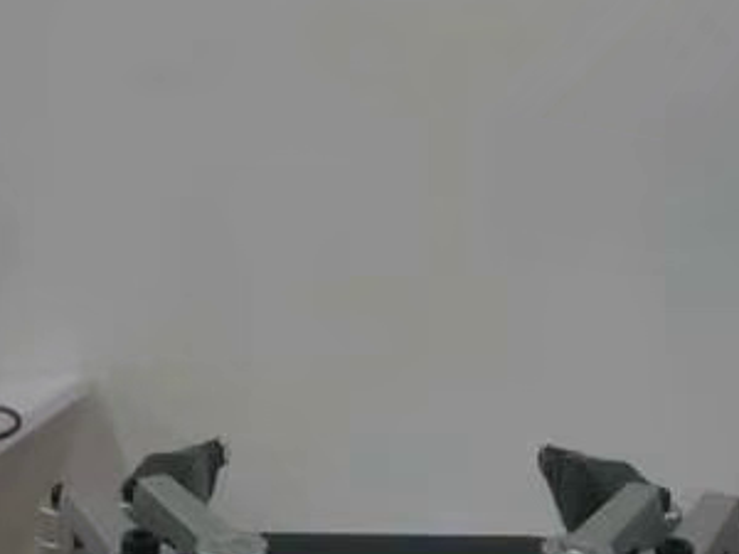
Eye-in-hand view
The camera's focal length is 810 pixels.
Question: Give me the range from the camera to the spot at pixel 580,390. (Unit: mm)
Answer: ~698mm

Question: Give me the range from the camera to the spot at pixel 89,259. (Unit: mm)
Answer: ~731mm

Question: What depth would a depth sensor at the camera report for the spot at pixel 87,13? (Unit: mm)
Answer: ~703mm

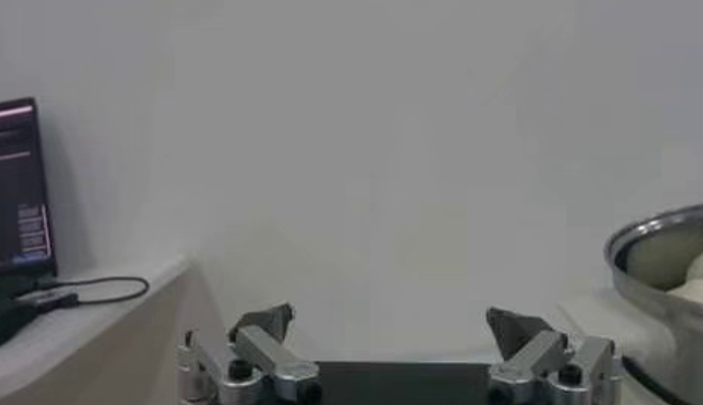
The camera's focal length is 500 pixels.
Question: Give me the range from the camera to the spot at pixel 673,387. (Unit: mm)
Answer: ~305mm

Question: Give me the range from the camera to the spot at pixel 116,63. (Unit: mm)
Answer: ~721mm

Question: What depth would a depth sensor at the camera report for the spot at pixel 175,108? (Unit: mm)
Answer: ~719mm

